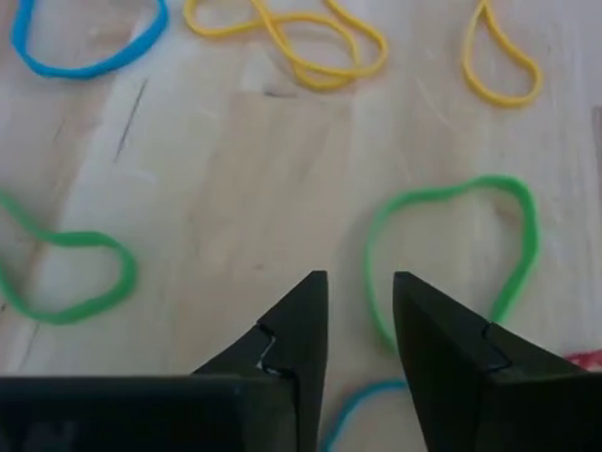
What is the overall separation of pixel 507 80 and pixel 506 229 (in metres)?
0.060

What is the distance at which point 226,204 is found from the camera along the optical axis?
13.6 centimetres

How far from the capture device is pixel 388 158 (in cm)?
13.9

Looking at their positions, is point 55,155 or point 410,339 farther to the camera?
point 55,155

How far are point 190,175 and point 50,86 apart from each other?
0.217 ft

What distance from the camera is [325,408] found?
11.4 cm

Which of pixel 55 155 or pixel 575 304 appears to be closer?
pixel 575 304

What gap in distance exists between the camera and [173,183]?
0.459 ft

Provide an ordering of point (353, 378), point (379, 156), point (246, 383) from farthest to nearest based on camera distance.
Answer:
point (379, 156), point (353, 378), point (246, 383)

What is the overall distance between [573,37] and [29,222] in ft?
0.689

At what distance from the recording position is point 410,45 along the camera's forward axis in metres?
0.155

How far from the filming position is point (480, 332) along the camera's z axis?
0.071 m

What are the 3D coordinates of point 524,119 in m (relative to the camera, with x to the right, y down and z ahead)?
(0.081, -0.038, 0.142)

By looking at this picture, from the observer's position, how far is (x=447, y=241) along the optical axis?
0.421 ft

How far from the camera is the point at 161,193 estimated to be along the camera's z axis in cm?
13.9

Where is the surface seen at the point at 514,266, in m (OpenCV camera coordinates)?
(0.068, 0.013, 0.124)

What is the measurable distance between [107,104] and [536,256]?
0.514 feet
